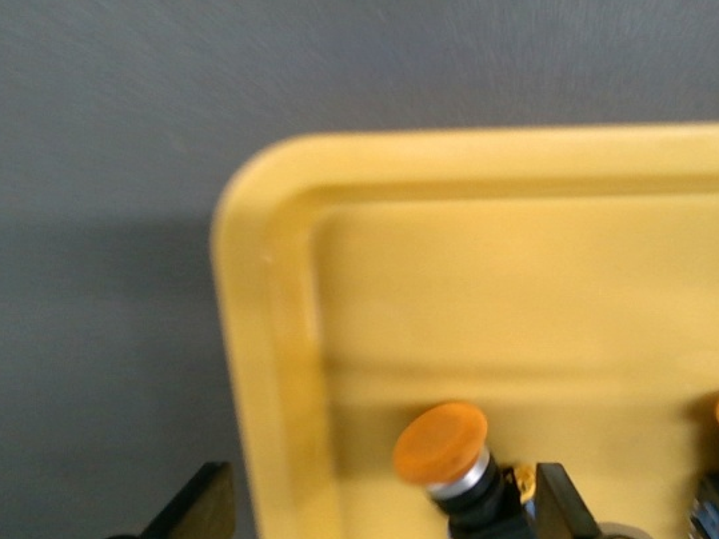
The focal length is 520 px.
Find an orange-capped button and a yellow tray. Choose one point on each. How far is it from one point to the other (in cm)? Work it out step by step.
Orange-capped button: pixel (438, 447), depth: about 19.5 cm
Yellow tray: pixel (574, 280), depth: about 19.6 cm
Gap across the image: about 8.1 cm
Depth gap = 19.6 - 19.5 = 0.1 cm
Distance = sqrt(gap across the image^2 + depth gap^2) = sqrt(8.1^2 + 0.1^2) = 8.1 cm
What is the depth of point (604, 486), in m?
0.225
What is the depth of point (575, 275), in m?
0.195
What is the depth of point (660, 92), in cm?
17.7
